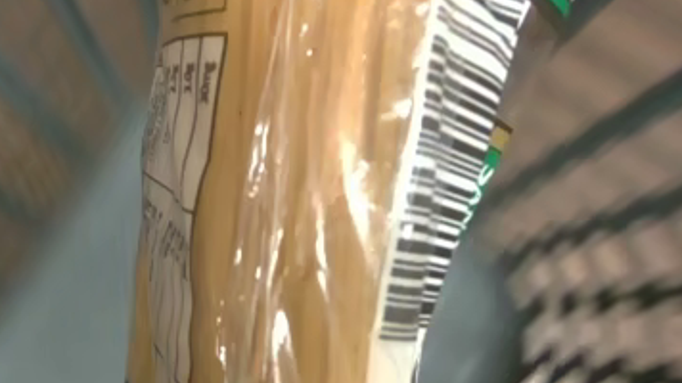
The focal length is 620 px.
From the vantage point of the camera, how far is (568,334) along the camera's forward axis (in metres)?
0.262

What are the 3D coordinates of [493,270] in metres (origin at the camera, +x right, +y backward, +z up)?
(0.070, -0.301, -0.037)

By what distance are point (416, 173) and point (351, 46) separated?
0.047 feet

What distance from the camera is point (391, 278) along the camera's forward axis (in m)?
0.065

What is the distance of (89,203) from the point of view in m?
0.288

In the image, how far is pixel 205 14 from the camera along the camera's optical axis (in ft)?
0.213

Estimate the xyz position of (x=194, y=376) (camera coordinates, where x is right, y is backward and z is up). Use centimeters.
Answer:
(-1.5, -6.3, -1.9)

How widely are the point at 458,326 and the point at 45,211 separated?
196 mm

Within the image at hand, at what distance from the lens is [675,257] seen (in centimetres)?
21.9

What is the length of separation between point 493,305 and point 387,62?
25.3 centimetres

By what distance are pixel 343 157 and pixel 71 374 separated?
0.883 ft

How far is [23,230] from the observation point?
259 millimetres

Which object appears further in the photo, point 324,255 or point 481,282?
point 481,282

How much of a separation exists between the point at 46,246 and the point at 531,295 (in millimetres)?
222

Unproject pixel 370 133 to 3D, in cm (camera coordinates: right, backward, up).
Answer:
(0.3, -6.4, 0.6)

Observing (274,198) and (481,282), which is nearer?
(274,198)

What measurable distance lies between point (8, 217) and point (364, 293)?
0.230 meters

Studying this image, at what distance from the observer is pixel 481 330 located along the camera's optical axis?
0.975 ft

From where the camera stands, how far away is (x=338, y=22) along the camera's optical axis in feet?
0.207

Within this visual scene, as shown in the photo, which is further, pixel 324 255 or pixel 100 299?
pixel 100 299

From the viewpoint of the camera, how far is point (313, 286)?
6.1cm
